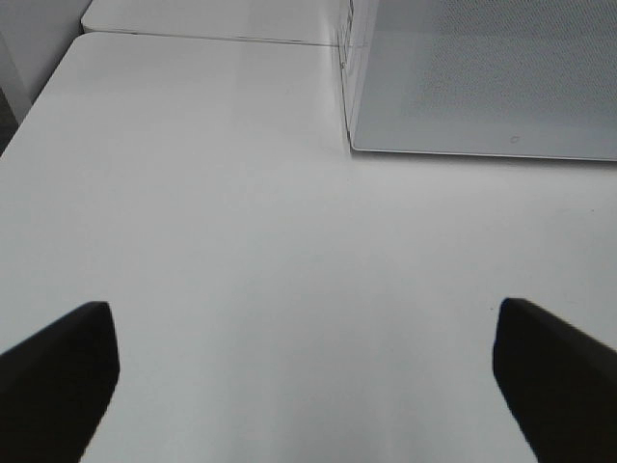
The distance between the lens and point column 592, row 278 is 0.441 meters.
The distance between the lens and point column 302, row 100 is 0.608 meters.
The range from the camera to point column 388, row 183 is 0.512 meters.
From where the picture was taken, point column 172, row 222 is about 0.459 meters away.
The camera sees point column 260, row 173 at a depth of 0.514 meters.
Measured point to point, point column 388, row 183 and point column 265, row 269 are 0.171 meters apart.
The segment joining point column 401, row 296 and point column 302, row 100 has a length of 0.301 meters.
